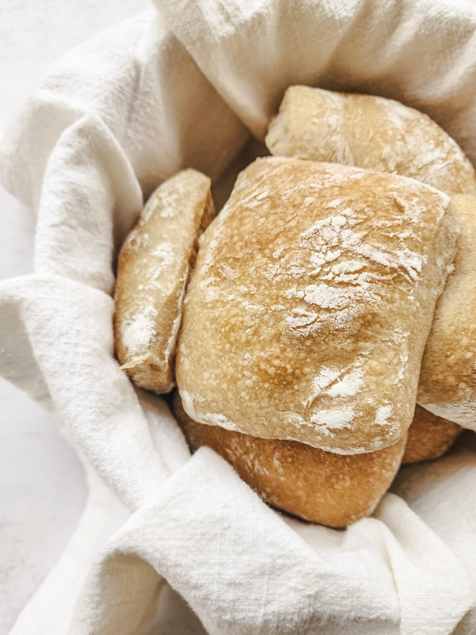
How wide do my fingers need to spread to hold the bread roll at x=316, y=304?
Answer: Approximately 8.9 centimetres.
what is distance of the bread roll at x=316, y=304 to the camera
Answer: About 20.4 centimetres.
